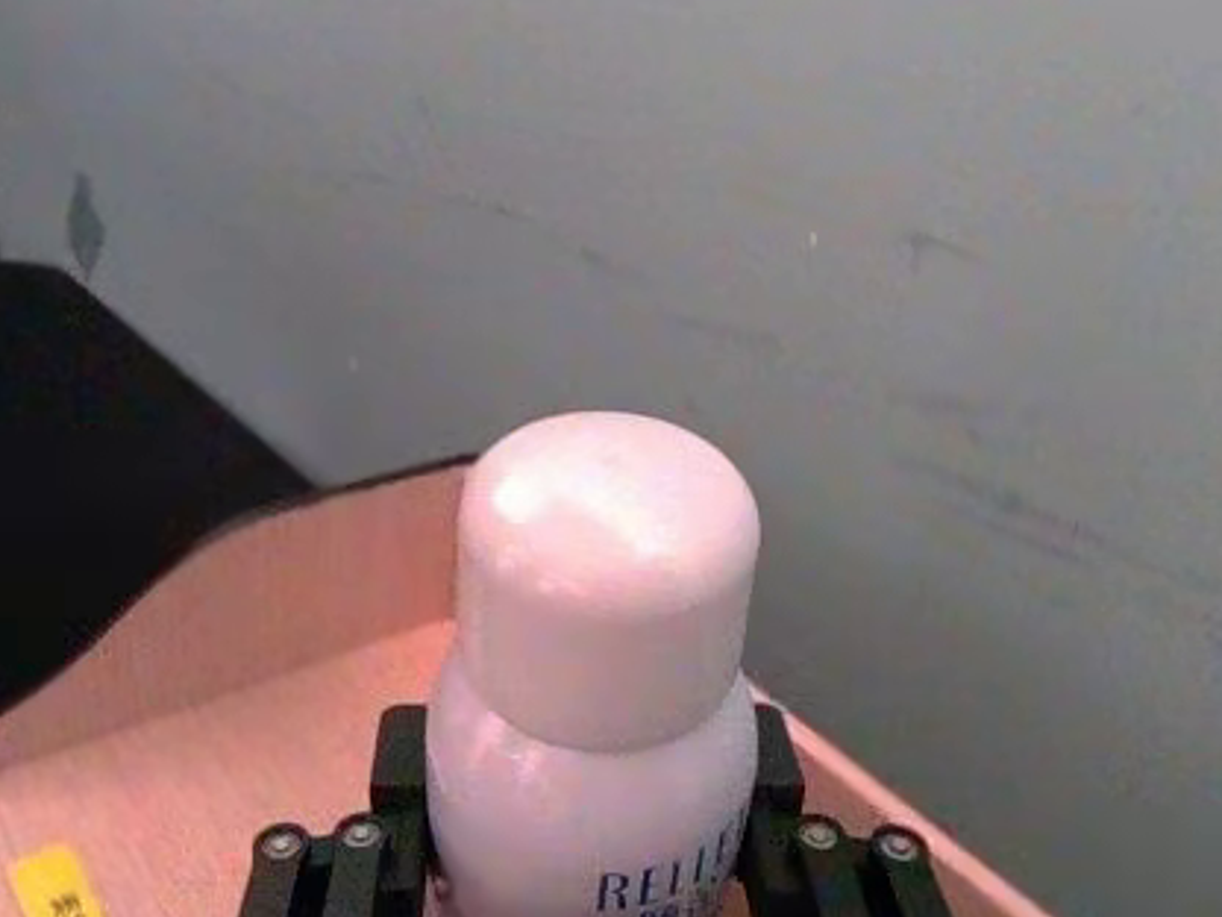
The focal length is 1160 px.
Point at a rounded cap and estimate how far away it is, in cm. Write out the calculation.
Pixel: (603, 527)
Edges: (575, 748), (626, 417)
Span in pixels = √((626 − 575)² + (748 − 417)²) = 335 px
Real span ≈ 3.8 cm
Distance from the camera = focal length × real span ÷ span in pixels = 1160 × 3.8 ÷ 335 = 13.2 cm
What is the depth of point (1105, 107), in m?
0.258
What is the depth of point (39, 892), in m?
0.259
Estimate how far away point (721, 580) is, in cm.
12.1
